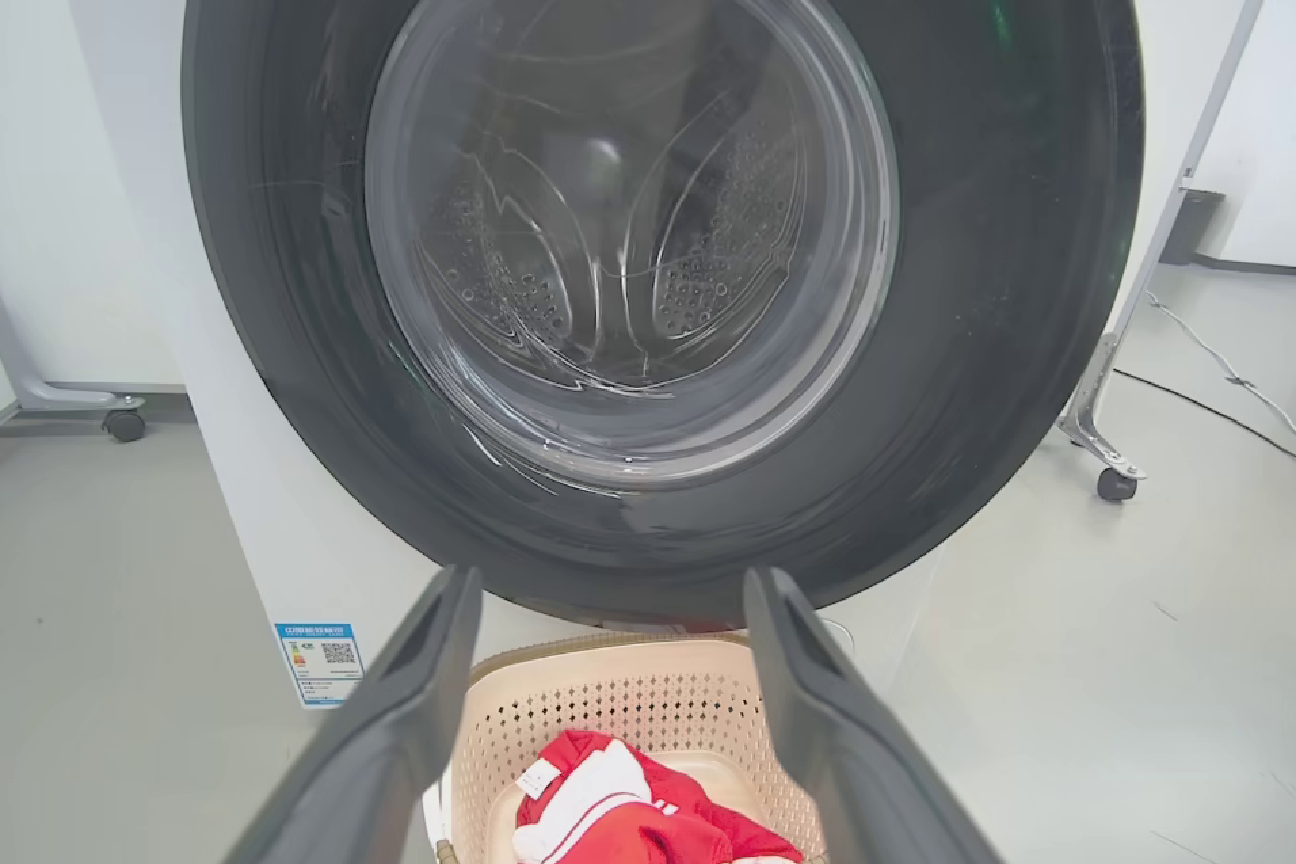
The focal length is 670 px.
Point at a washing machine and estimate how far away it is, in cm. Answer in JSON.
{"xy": [640, 273], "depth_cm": 47.7}
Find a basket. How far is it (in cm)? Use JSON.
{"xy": [652, 689], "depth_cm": 58.3}
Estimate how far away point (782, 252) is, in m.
0.453
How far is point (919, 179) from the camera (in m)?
0.366
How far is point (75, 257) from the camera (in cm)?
94.5
